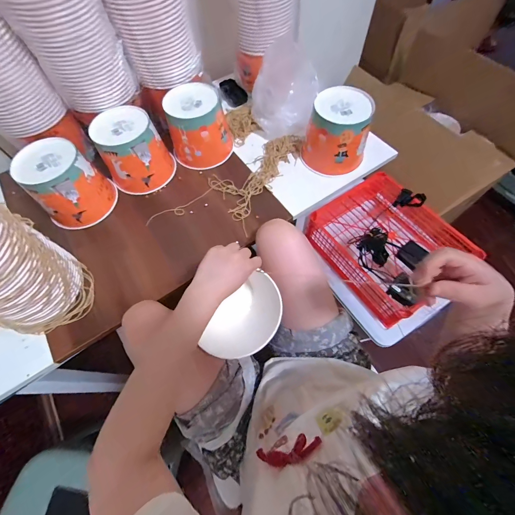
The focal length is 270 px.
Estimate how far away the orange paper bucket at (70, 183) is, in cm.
59.8
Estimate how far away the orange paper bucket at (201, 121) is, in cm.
66.8
